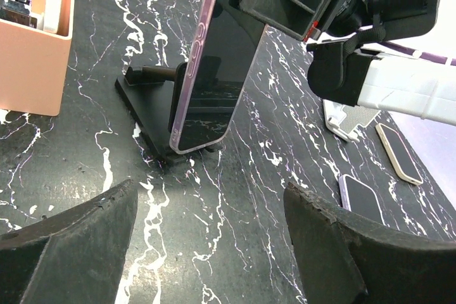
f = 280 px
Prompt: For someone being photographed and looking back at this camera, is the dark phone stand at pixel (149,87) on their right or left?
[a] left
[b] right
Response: b

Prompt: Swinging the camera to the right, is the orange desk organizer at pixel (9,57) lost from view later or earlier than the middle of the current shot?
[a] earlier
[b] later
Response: a

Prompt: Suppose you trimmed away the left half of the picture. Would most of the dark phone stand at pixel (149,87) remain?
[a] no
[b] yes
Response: a

